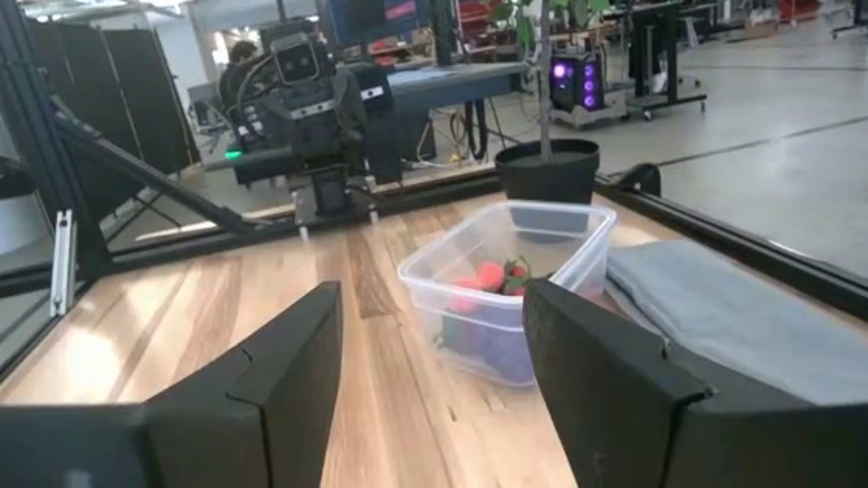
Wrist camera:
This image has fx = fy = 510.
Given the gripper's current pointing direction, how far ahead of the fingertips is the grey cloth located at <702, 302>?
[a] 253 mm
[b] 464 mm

a

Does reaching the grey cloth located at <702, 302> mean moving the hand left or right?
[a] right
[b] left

a

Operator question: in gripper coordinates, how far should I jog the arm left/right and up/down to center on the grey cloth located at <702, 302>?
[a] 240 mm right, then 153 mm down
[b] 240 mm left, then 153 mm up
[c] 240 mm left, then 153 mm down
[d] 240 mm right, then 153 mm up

a

